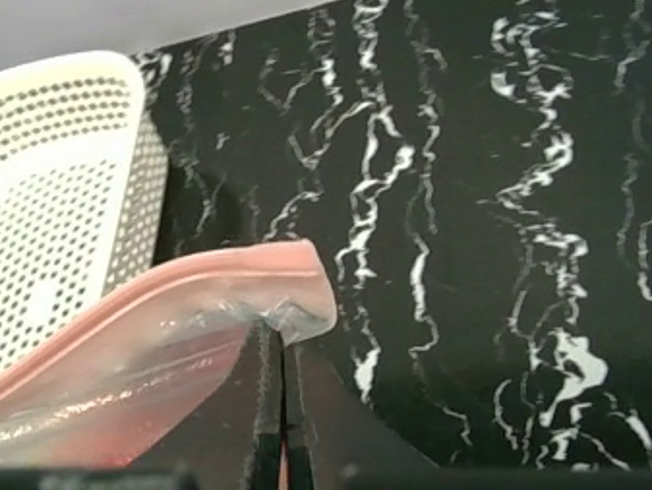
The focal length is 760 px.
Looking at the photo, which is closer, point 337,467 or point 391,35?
point 337,467

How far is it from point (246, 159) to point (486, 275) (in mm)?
220

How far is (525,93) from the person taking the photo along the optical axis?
54.2 cm

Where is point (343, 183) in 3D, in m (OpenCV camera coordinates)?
(0.012, -0.045, 0.557)

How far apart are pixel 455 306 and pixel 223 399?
38.6 centimetres

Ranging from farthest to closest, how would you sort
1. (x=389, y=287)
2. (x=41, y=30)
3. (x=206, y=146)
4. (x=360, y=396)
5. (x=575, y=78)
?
(x=41, y=30) > (x=206, y=146) > (x=575, y=78) > (x=389, y=287) > (x=360, y=396)

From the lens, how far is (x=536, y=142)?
51.9 cm

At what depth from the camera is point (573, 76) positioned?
53.7cm

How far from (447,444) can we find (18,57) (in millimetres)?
558

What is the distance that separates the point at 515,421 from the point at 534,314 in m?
0.07

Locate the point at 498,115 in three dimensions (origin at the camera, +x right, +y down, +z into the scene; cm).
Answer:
(12.1, -9.2, 54.1)

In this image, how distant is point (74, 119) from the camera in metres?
0.64

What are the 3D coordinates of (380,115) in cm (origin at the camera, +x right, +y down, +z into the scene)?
(4.1, -9.8, 57.8)

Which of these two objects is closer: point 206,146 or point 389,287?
point 389,287

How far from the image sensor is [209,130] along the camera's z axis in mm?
631

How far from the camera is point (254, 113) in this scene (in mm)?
623

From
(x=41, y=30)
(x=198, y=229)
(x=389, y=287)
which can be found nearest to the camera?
(x=389, y=287)

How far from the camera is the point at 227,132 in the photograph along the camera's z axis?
2.043 ft

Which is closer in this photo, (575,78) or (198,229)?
(575,78)

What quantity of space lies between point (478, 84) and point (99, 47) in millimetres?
371

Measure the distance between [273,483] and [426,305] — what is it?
16.17 inches

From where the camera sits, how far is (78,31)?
27.56 inches

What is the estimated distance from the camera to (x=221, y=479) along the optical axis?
7.7cm
